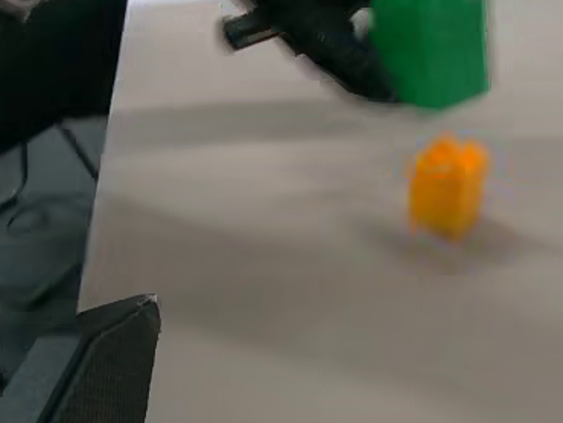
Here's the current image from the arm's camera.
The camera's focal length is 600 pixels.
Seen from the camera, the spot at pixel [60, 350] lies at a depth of 7.3 centimeters.
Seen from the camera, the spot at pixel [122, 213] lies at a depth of 35.1 centimeters.
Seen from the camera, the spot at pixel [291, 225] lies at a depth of 33.0 centimeters.
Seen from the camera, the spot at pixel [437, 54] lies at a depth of 26.1 centimeters.
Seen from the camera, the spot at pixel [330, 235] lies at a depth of 32.1 centimeters.
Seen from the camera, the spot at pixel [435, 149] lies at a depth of 31.1 centimeters.
